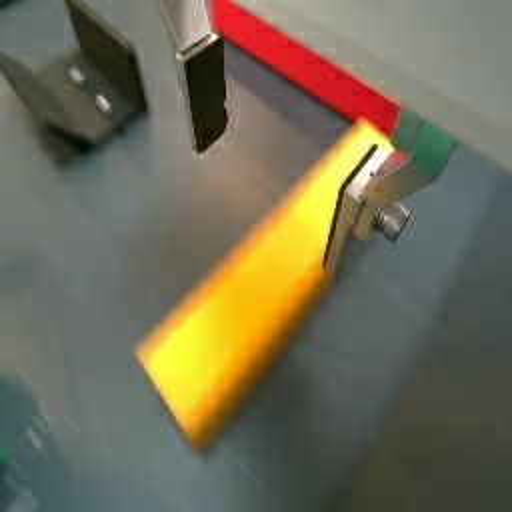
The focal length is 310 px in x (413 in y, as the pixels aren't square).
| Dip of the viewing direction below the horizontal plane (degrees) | 55 deg |
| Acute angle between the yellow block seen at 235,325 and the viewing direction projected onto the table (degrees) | 43 deg |
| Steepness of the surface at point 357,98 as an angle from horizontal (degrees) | 89 deg |
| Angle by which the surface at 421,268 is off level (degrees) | 0 deg |
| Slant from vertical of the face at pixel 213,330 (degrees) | 89 deg |
